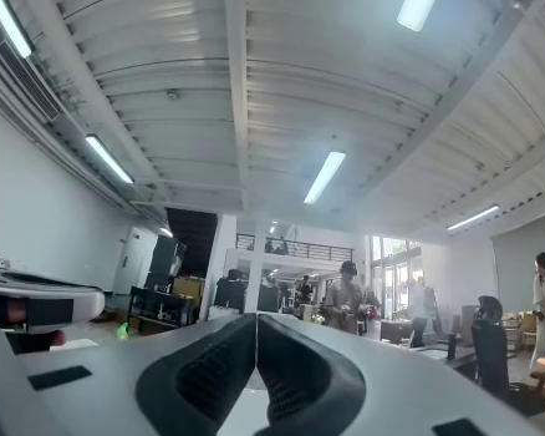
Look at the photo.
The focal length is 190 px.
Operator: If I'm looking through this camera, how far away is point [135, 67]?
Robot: 1.262 m
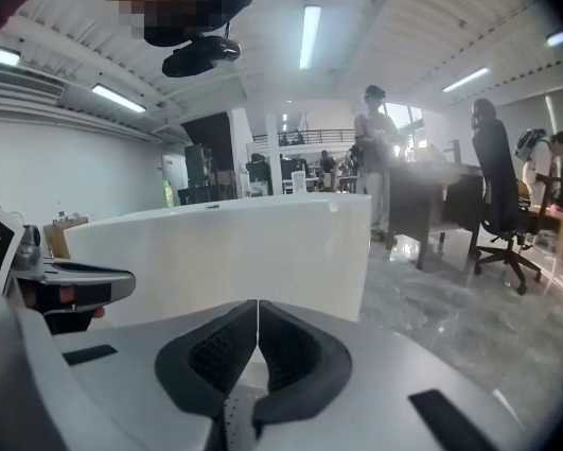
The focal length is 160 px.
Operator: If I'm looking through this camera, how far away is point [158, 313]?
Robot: 0.464 m
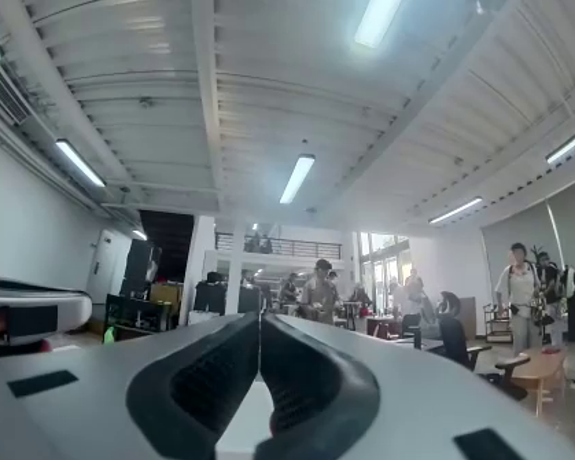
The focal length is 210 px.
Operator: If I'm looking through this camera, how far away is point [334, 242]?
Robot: 5.689 m
